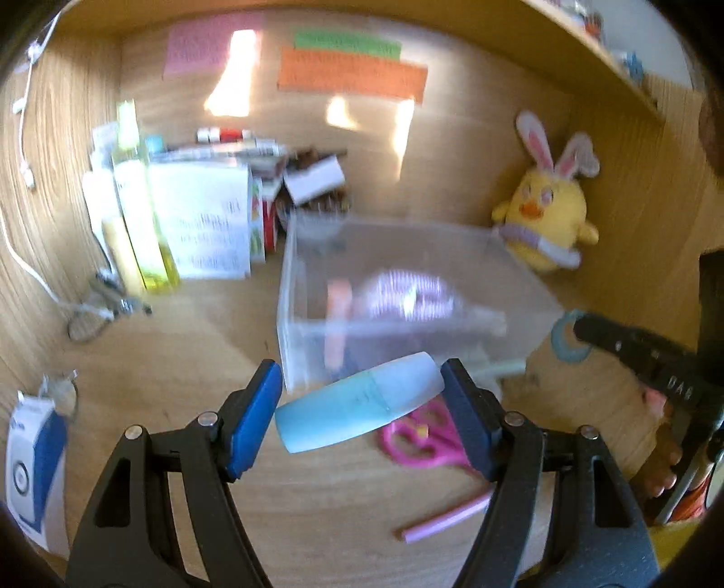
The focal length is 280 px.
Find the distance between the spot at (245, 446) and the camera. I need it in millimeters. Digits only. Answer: 71
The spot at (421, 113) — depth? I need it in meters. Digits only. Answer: 0.349
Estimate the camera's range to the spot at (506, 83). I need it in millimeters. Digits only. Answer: 316
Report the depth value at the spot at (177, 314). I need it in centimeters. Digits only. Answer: 24.9
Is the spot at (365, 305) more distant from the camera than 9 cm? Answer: yes
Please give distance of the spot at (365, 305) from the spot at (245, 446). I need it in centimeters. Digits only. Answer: 10.9
